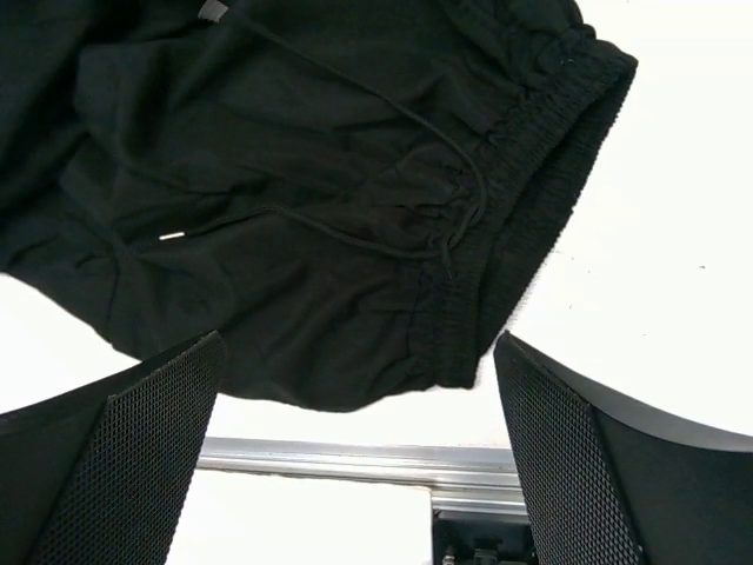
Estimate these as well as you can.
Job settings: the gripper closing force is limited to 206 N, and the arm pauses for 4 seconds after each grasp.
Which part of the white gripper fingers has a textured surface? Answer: The gripper fingers are black, not white.
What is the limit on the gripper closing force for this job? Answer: 206 N
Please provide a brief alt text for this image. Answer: Dark drawstring garment on a white surface
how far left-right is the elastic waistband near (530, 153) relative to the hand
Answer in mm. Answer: 88 mm to the right.
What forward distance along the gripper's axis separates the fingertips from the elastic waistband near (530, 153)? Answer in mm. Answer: 133 mm.
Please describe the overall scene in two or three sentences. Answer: A dark fabric garment with a gathered elastic edge and a long cord lies on a bright white surface. Two dark, textured gripper fingers extend into the view from the lower left and lower right. A metallic strip runs along the edge of the surface near the bottom of the image.
